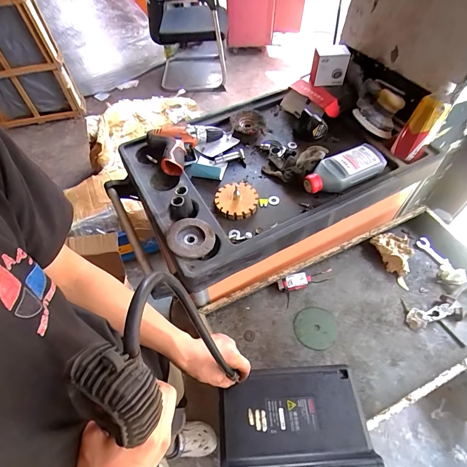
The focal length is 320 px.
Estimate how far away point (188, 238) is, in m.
0.593
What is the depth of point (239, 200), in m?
0.652
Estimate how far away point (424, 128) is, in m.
0.626
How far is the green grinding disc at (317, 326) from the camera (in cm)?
70.7
